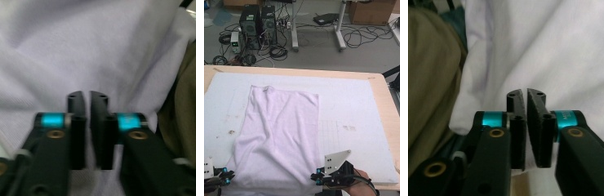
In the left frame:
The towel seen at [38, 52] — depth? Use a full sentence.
From where the picture was taken, the towel seen at [38, 52] is about 15.2 cm away.
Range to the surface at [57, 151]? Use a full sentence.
The estimated depth of the surface at [57, 151] from the camera is 5.9 cm.
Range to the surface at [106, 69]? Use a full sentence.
Measured from the camera, the surface at [106, 69] is 15.6 cm away.
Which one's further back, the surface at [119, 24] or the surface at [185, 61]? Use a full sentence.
Looking at the surface at [119, 24] and the surface at [185, 61], the one further back is the surface at [185, 61].
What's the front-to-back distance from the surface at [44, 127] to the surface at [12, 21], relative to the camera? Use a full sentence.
The distance from the camera to the surface at [12, 21] exceeds that to the surface at [44, 127] by 7.4 cm.
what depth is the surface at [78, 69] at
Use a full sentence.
Measured from the camera, the surface at [78, 69] is 14.7 cm away.
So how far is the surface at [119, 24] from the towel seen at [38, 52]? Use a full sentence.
The distance of the surface at [119, 24] from the towel seen at [38, 52] is about 8.2 cm.
